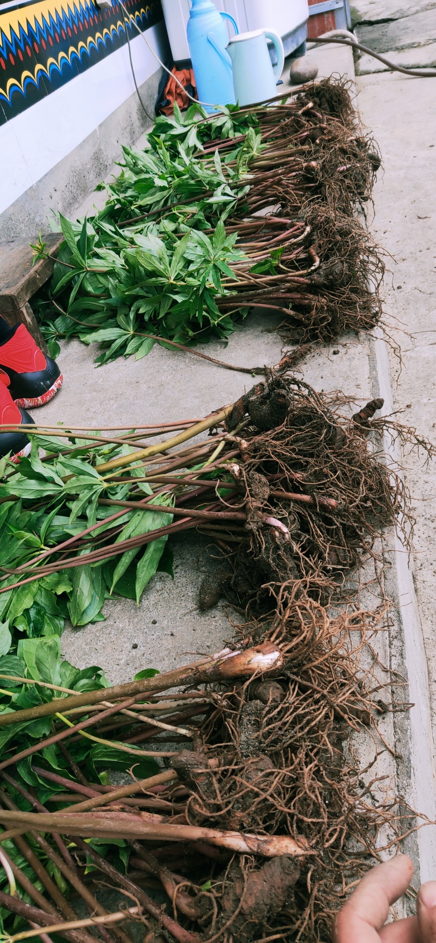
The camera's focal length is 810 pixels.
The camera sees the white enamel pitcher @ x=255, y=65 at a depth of 2.17 m.
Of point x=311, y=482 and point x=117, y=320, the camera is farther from point x=117, y=320.
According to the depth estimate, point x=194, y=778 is 0.80 m from the camera.
